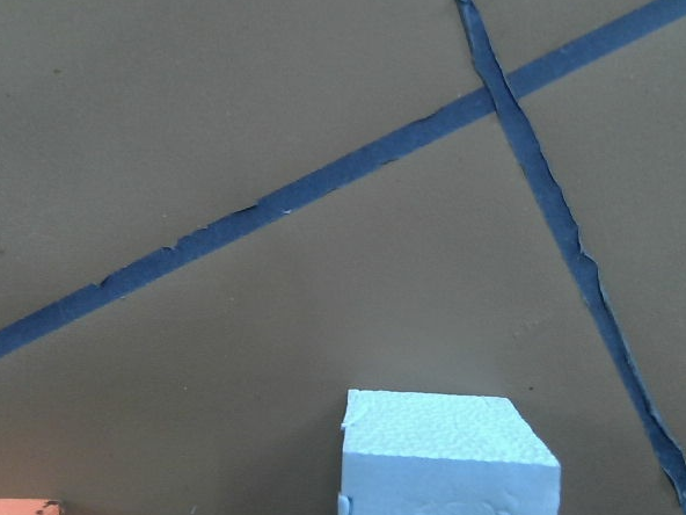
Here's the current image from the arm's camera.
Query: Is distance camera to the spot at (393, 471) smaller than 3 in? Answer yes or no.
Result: No.
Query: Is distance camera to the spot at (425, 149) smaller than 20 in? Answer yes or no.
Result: Yes.
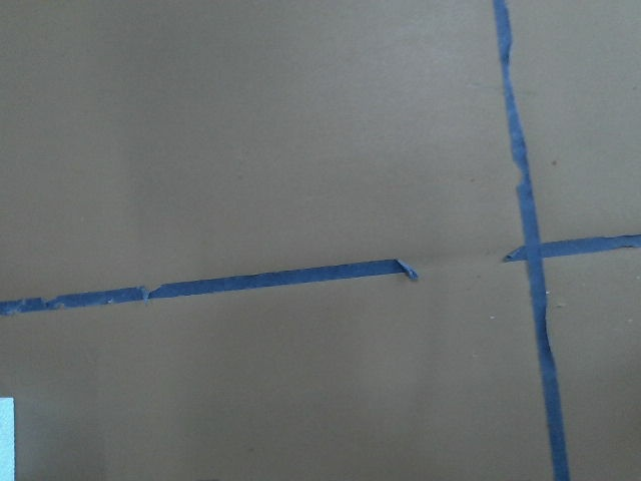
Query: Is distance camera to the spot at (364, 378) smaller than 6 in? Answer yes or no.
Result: No.
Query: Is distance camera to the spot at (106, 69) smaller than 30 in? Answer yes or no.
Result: Yes.
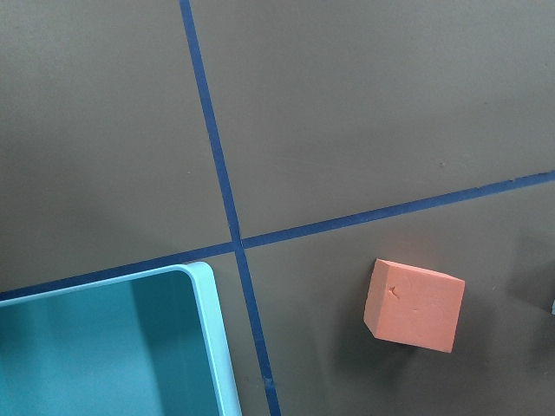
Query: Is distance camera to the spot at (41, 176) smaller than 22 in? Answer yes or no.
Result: Yes.
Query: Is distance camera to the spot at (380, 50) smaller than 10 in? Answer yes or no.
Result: No.
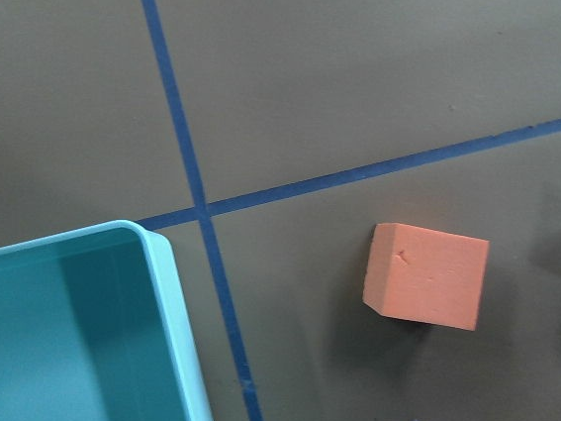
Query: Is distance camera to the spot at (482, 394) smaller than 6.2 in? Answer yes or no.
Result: No.
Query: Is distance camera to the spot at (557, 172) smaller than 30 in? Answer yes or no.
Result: Yes.
